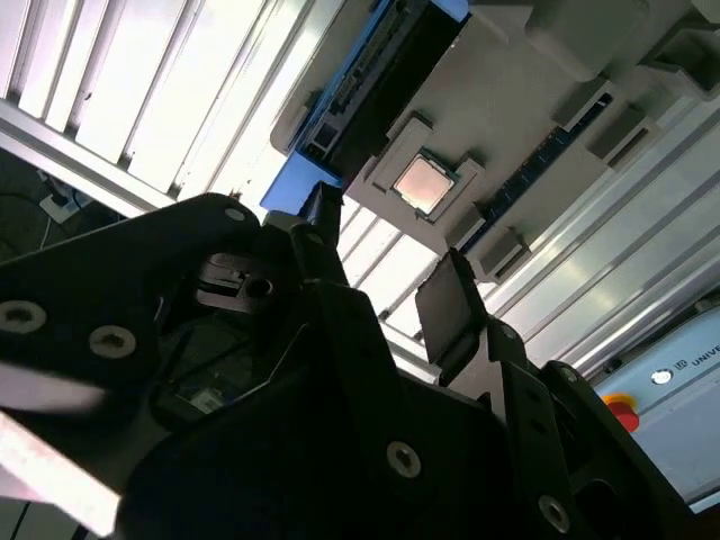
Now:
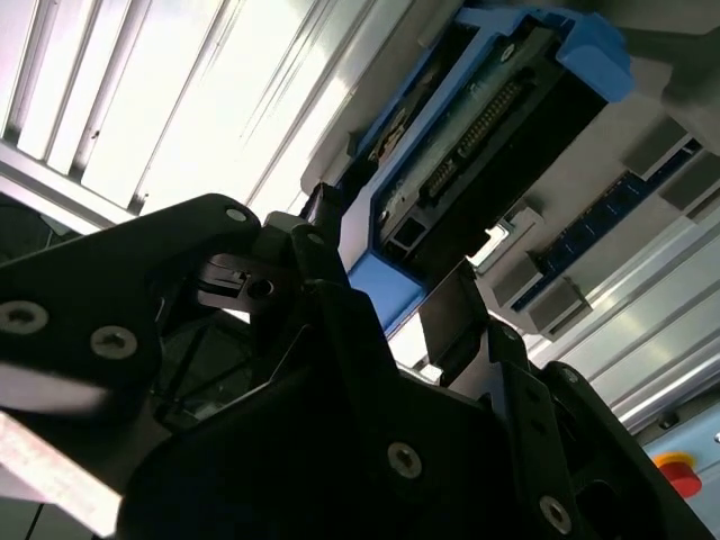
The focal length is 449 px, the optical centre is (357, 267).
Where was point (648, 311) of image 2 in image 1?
[589, 260]
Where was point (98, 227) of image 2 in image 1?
[91, 184]
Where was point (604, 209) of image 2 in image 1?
[537, 160]
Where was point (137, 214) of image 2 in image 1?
[126, 170]
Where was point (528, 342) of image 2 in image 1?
[482, 291]
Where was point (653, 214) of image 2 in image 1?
[582, 166]
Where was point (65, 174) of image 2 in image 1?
[61, 132]
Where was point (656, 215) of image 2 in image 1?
[586, 167]
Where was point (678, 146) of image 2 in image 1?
[594, 100]
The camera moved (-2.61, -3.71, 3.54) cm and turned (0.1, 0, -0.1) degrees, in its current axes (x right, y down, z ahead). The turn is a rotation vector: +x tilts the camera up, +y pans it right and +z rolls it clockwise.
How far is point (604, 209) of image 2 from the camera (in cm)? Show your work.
Same point in image 1: (537, 160)
Lens distortion: small
Corrected for the turn = (537, 160) rotated by (-0.1, 0, 0.1) degrees = (537, 161)
Parallax in x = 537 − 604 = -67 px
Pixels from centre = 537 − 357 = 180 px
Depth = (focal length × move right − pixels from centre × move ahead) ÷ parallax = (449 × (-2.61) − 180 × 3.54) ÷ (-67) = (-1171.89 − 637.2) ÷ (-67) = -1809.09 ÷ (-67) = 27.0 cm
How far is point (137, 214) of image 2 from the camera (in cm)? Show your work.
Same point in image 1: (126, 170)
Lens distortion: small
Corrected for the turn = (126, 170) rotated by (-0.1, 0, 0.1) degrees = (126, 170)
Parallax in y = 170 − 214 = -44 px
Pixels from centre = 170 − 267 = -97 px
Depth = (focal length × move down − pixels from centre × move ahead) ÷ parallax = (449 × (-3.71) − (-97) × 3.54) ÷ (-44) = (-1665.79 − (-343.38)) ÷ (-44) = -1322.41 ÷ (-44) = 30.1 cm
